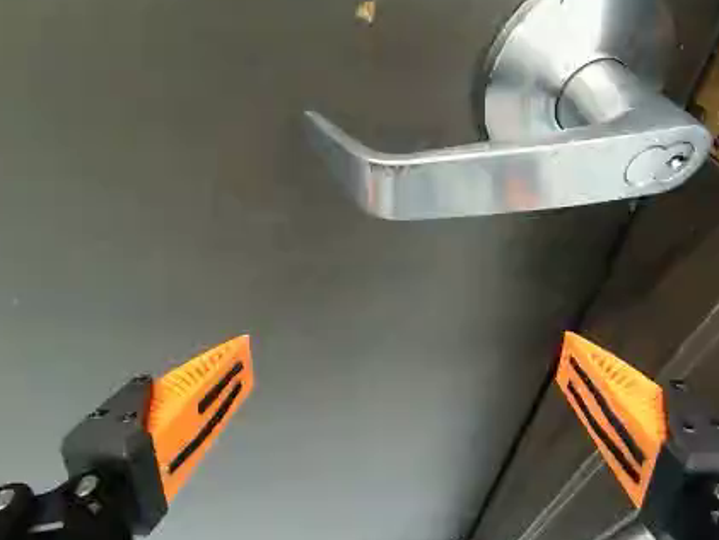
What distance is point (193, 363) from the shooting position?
158mm

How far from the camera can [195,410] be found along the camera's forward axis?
14.9 cm

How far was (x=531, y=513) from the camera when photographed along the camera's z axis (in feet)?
1.42

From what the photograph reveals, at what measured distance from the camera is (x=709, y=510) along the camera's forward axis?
0.09m

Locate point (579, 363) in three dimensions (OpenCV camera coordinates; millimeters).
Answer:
(88, 37, 156)

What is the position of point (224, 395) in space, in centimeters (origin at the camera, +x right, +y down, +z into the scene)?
(-5.3, 5.0, 17.0)

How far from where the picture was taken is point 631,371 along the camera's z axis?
14.1 centimetres

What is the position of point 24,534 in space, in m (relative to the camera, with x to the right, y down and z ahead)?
(-0.082, 0.064, 0.107)

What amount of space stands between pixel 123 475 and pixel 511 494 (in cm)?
47.5

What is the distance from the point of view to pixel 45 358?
22.3 cm

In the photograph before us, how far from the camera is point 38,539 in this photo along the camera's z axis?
4.32 inches

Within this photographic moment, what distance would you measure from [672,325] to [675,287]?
0.02m

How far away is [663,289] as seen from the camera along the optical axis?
0.21 m

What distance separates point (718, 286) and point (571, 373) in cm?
9.0

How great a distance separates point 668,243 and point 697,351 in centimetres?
5.8

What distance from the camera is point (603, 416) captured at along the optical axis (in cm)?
13.9
